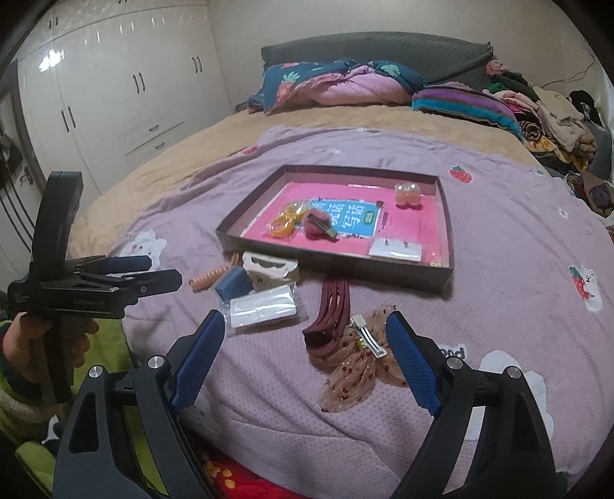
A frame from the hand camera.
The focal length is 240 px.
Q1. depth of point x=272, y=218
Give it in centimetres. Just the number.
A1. 37.9

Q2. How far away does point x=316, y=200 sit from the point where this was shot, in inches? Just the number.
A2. 15.9

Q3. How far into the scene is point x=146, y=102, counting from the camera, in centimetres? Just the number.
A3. 154.3

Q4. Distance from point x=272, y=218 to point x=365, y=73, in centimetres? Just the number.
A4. 130.5

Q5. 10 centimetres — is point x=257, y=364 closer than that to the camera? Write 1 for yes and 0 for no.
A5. 0

